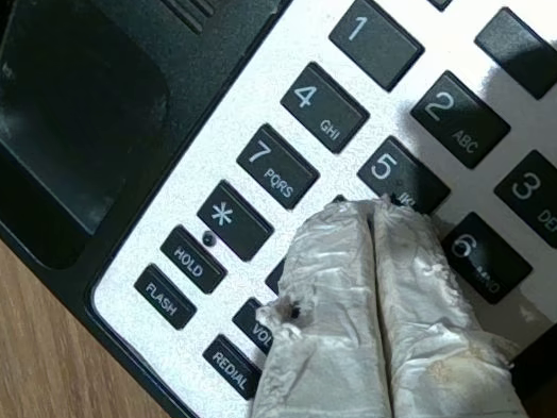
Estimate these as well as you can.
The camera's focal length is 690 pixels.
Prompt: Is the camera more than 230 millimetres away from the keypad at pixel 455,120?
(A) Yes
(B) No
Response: (B) No

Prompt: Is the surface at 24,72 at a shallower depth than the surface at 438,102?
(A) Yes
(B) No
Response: (B) No

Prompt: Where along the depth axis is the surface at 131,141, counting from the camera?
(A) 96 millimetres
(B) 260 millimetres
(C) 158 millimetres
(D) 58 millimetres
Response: (C) 158 millimetres

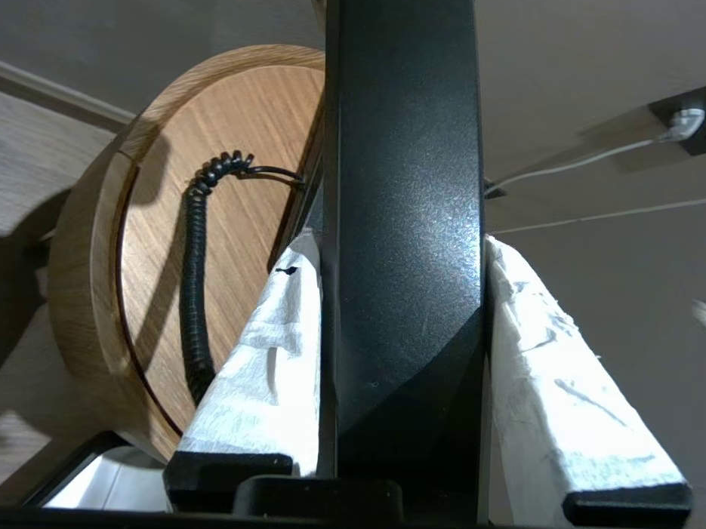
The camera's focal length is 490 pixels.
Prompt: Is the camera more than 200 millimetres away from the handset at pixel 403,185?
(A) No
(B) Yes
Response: (A) No

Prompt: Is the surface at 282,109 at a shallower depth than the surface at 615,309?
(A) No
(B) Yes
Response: (B) Yes

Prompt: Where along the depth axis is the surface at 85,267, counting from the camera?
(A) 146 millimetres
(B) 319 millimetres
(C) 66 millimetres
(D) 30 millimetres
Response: (B) 319 millimetres

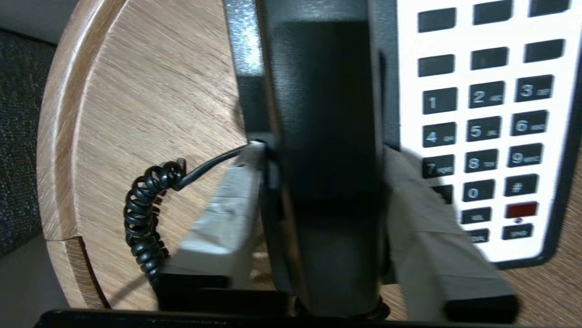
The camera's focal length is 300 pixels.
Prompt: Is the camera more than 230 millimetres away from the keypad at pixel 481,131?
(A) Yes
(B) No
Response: (B) No

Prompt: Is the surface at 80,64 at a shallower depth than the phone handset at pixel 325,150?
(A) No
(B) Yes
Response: (A) No

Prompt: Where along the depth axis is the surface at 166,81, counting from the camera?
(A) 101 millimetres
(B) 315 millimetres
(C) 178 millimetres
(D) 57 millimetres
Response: (C) 178 millimetres

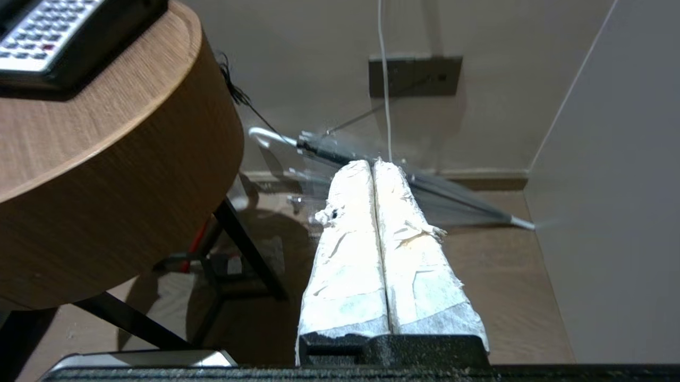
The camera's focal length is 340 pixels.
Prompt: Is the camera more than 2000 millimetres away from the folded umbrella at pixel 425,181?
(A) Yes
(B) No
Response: (B) No

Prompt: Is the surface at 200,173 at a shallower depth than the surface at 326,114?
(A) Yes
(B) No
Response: (A) Yes

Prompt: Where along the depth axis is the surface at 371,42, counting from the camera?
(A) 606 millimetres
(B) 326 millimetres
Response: (A) 606 millimetres

